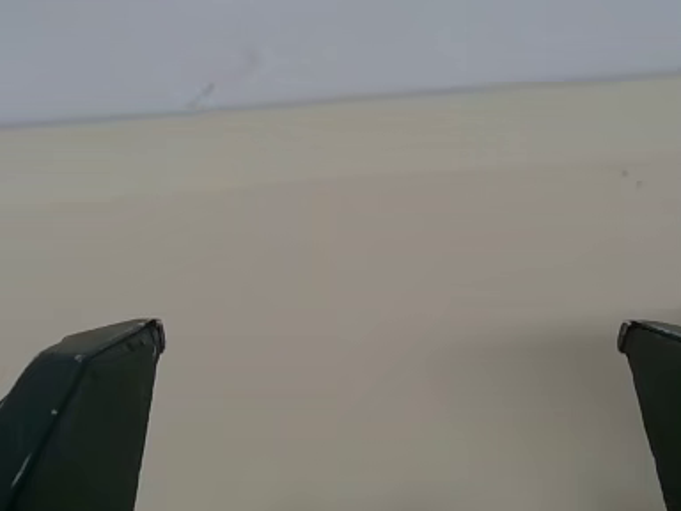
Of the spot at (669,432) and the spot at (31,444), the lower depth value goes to the spot at (31,444).
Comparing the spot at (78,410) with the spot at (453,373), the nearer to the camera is the spot at (78,410).
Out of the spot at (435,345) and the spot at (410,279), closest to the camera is the spot at (435,345).
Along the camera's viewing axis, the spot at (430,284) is 32.6 centimetres out.
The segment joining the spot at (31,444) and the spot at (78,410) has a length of 0.7 centimetres.
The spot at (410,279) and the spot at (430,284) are 1.1 centimetres apart.
